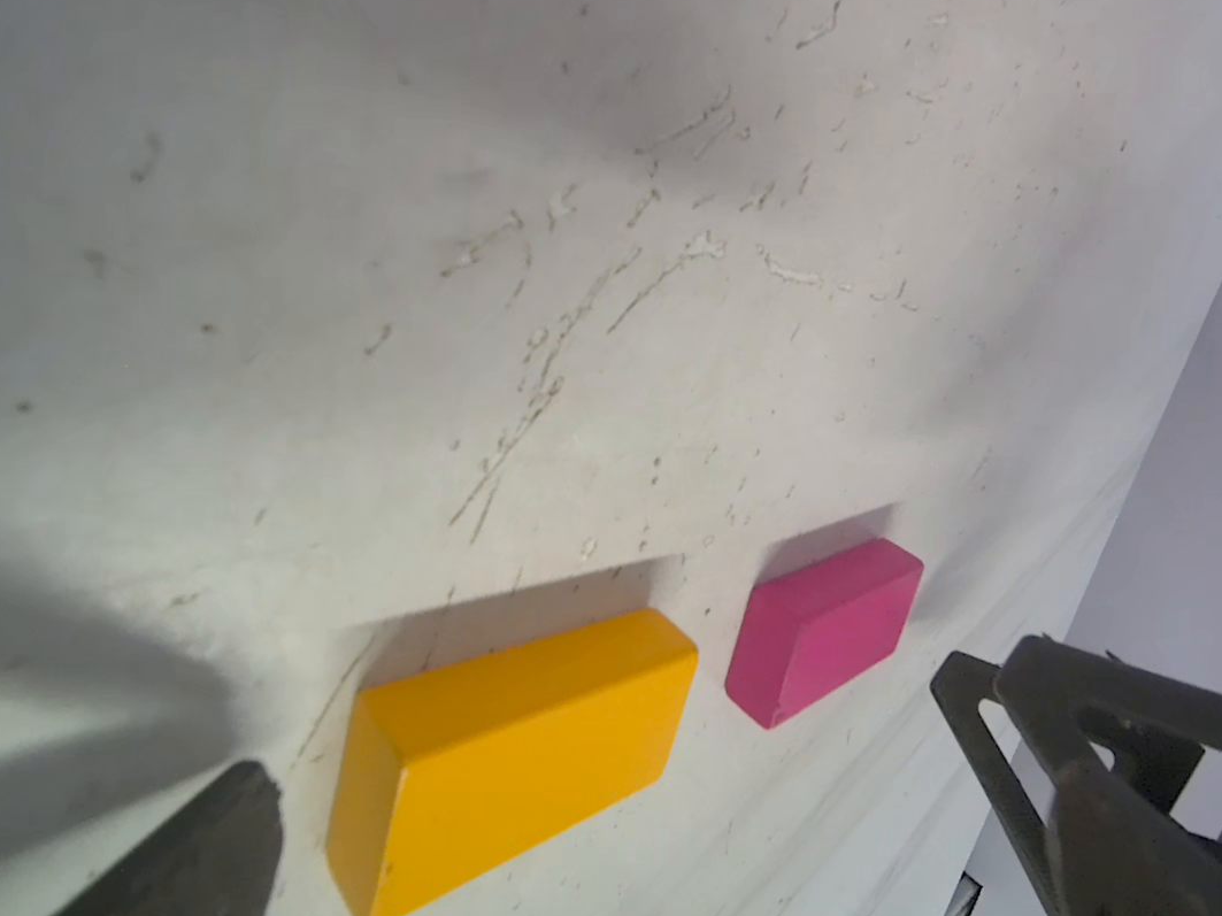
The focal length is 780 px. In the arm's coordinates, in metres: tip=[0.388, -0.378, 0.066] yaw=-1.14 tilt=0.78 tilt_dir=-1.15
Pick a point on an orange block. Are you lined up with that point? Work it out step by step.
Orange block: at (496, 748)
Where the gripper would land, going straight down: (481, 613)
Gap right in the picture ~ -0.007 m
Gap up in the picture ~ -0.009 m
Picture right, in the arm's axes = (cos(yaw), sin(yaw)) = (cos(-1.14), sin(-1.14)) = (0.418, -0.909)
Picture up, in the arm's axes = (-sin(yaw), cos(yaw)) = (0.909, 0.418)
Move = gap right * picture right + gap up * picture up = -0.007 * (0.418, -0.909) + (-0.009) * (0.909, 0.418) = (-0.011, 0.003) m
Goal = tip + move = (0.388, -0.378) + (-0.011, 0.003) = (0.377, -0.375) m
Distance to move = sqrt((-0.011)**2 + 0.003**2) = 0.011 m
Lined up (within 0.02 m)? 0.011 < 0.02, so yes
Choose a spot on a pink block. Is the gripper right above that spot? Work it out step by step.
Pink block: at (824, 620)
Where the gripper would land, going straight down: (481, 613)
Gap right in the picture ~ 0.077 m
Gap up in the picture ~ -0.043 m
Picture right, in the arm's axes = (cos(yaw), sin(yaw)) = (cos(-1.14), sin(-1.14)) = (0.418, -0.909)
Picture up, in the arm's axes = (-sin(yaw), cos(yaw)) = (0.909, 0.418)
Move = gap right * picture right + gap up * picture up = 0.077 * (0.418, -0.909) + (-0.043) * (0.909, 0.418) = (-0.007, -0.088) m
Goal = tip + move = (0.388, -0.378) + (-0.007, -0.088) = (0.381, -0.466) m
Distance to move = sqrt((-0.007)**2 + (-0.088)**2) = 0.088 m
Lined up (within 0.02 m)? 0.088 >= 0.02, so no
